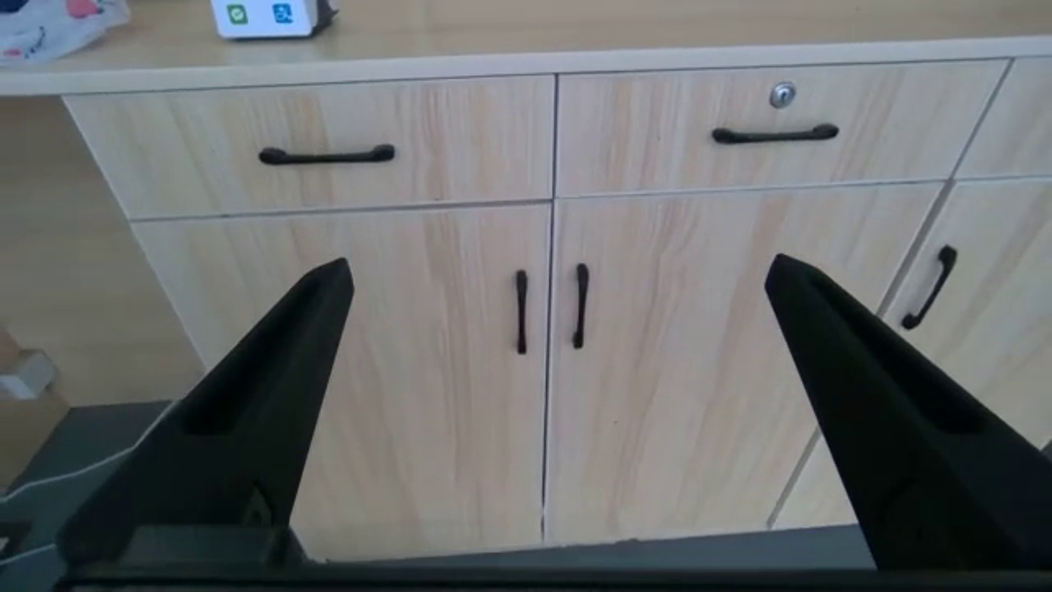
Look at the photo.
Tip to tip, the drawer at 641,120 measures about 44.8cm.
